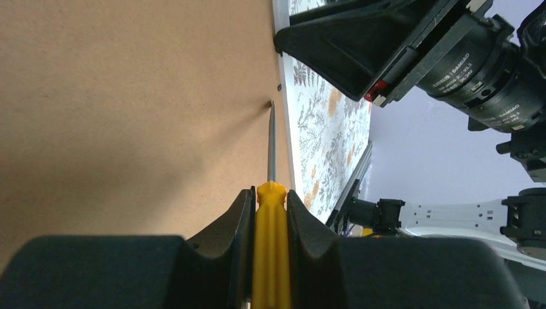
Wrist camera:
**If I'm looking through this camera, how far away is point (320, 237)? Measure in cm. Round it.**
about 8 centimetres

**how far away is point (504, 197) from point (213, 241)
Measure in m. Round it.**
about 1.00 metres

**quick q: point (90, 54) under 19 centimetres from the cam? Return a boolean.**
true

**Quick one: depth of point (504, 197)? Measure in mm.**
about 800 millimetres

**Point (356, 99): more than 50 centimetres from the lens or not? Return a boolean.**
false

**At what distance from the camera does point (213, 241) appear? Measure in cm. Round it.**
about 8 centimetres

